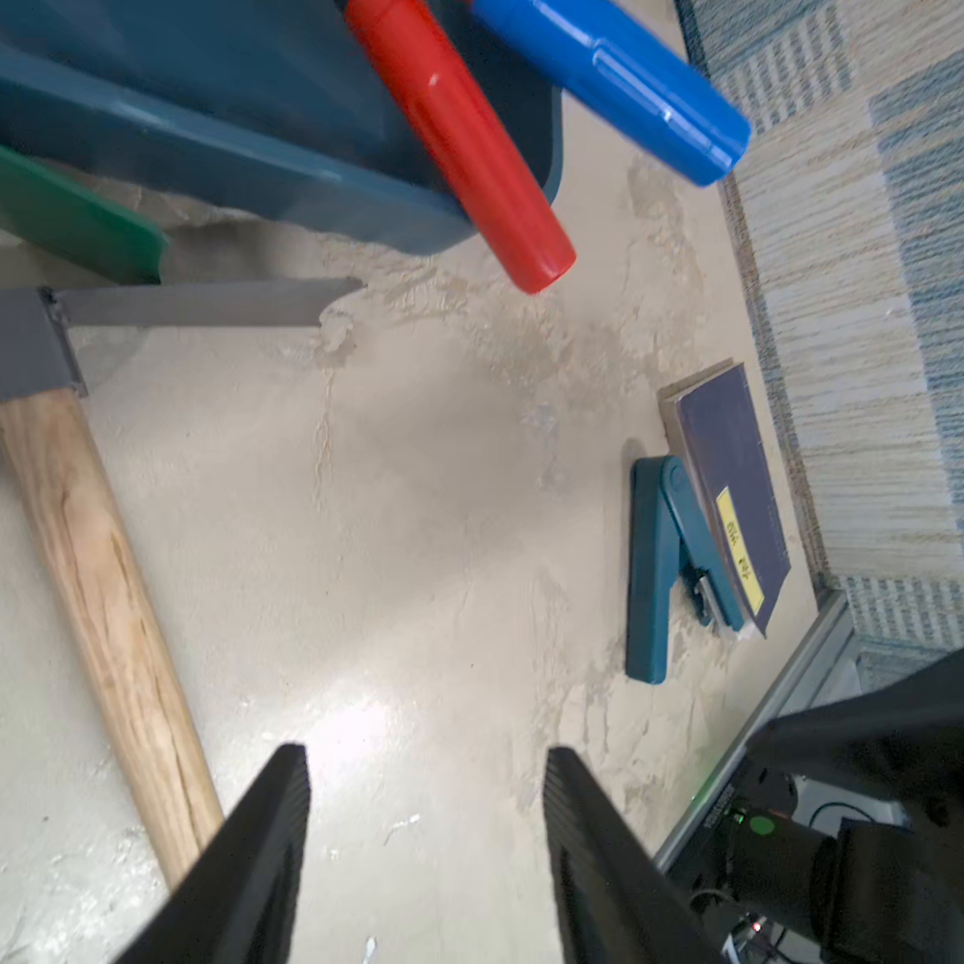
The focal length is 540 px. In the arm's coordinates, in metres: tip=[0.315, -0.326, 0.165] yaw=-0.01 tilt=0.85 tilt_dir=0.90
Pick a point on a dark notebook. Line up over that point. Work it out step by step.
Dark notebook: at (731, 494)
Going straight down, the gripper lands at: (219, 658)
Error right in the image ≈ 0.388 m
Error up in the image ≈ 0.088 m
Image right, in the arm's axes = (cos(yaw), sin(yaw)) = (cos(-0.01), sin(-0.01)) = (1.000, -0.010)
Image up, in the arm's axes = (-sin(yaw), cos(yaw)) = (0.010, 1.000)
Move = error right · image right + error up · image up = 0.388 · (1.000, -0.010) + 0.088 · (0.010, 1.000) = (0.389, 0.084) m
Goal = tip + move = (0.315, -0.326) + (0.389, 0.084) = (0.704, -0.242) m
Distance to move = √(0.389² + 0.084²) = 0.398 m
Lined up already (within 0.02 m)? 0.398 ≥ 0.02, so no
